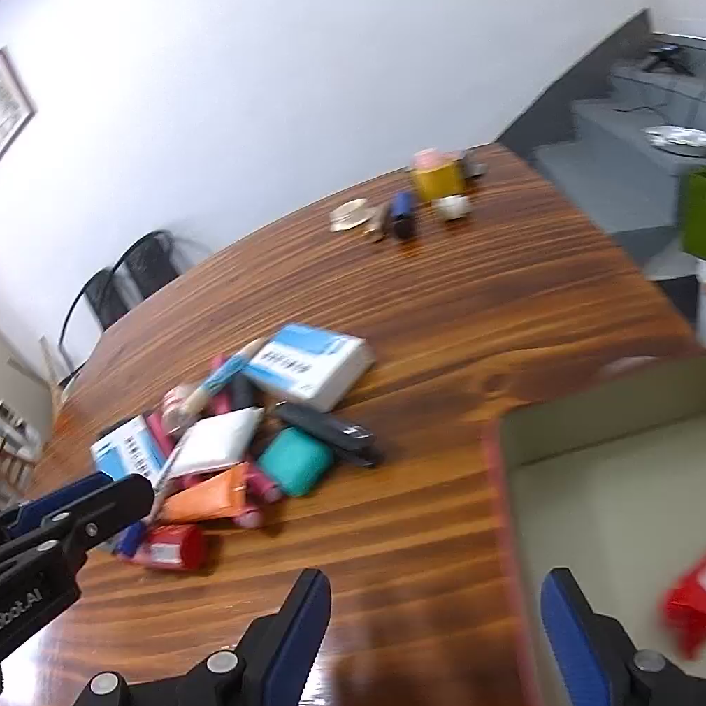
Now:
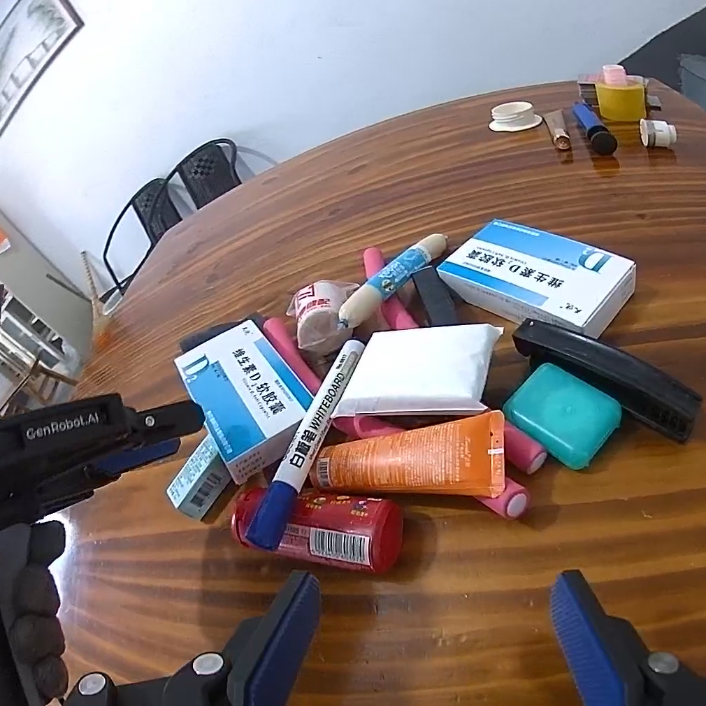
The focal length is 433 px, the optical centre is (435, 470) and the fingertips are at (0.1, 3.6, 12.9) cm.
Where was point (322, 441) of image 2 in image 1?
[165, 492]
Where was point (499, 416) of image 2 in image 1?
[244, 466]
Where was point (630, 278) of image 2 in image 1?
[359, 354]
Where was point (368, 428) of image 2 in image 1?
[193, 483]
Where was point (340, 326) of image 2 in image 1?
[181, 417]
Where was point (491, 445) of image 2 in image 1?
[236, 485]
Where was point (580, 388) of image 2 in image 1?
[304, 442]
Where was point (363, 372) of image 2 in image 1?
[186, 447]
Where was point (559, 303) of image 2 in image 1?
[301, 384]
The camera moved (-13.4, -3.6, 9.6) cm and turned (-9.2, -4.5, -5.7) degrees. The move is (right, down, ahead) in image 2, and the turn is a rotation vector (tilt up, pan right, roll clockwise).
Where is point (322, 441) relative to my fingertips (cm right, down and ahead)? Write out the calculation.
Same point in image 1: (165, 492)
Lens distortion: too large to triangulate
Estimated depth ≈ 21.8 cm
Right of the camera = (x - centre x) · depth / focal length = (322 - 435) · 21.8 / 433 = -5.7 cm
Down from the camera = (y - centre y) · depth / focal length = (441 - 470) · 21.8 / 433 = -1.5 cm
From the fingertips = (right, down, depth) - fingertips = (-5.7, -1.5, 21.8) - (0.1, 3.6, 12.9) = (-5.8, -5.1, 8.9) cm
Between the fingers? no
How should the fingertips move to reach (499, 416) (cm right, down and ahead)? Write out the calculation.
Same point in image 1: (244, 466)
Lens distortion: too large to triangulate
Estimated depth ≈ 18.8 cm
Right of the camera = (x - centre x) · depth / focal length = (499 - 435) · 18.8 / 433 = 2.8 cm
Down from the camera = (y - centre y) · depth / focal length = (416 - 470) · 18.8 / 433 = -2.3 cm
From the fingertips = (right, down, depth) - fingertips = (2.8, -2.3, 18.8) - (0.1, 3.6, 12.9) = (2.7, -5.9, 5.9) cm
Between the fingers? no
